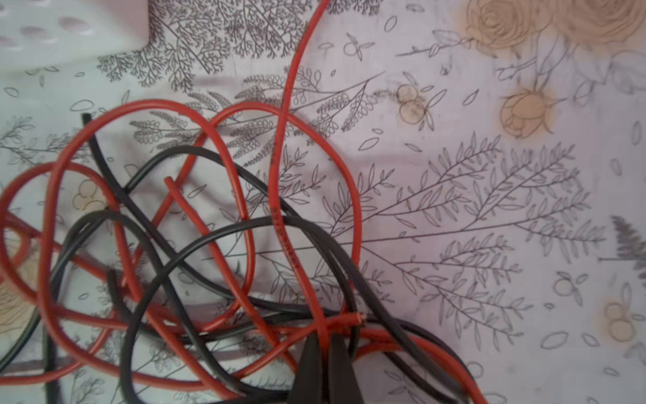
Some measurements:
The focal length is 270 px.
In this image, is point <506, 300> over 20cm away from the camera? no
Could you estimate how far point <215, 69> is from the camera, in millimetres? approx. 119mm
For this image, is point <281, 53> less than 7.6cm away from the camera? no
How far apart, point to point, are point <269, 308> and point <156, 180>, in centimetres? approx. 7.0cm
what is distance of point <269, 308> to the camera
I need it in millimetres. approx. 108mm
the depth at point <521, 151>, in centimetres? approx. 10.8cm
